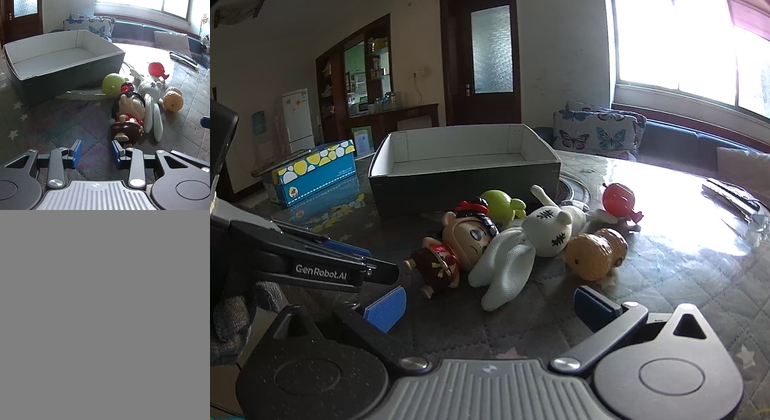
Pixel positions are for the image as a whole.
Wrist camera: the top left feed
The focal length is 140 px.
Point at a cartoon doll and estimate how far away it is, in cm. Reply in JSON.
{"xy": [128, 114], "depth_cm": 19.1}
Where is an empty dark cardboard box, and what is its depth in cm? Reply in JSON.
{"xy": [65, 75], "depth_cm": 25.8}
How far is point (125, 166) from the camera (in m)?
0.100
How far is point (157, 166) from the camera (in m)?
0.081
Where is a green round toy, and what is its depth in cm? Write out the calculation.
Position in the image: (113, 84)
Edge pixels: (107, 95), (117, 73)
Size in pixels = sqrt((117 - 107)**2 + (95 - 73)**2) = 24 px
Physical size ~ 4.7 cm
Depth = focal length * physical size / size in pixels = 140 * 4.7 / 24 = 27.4 cm
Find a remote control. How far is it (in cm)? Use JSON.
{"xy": [183, 60], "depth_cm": 54.0}
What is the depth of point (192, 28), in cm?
201.5
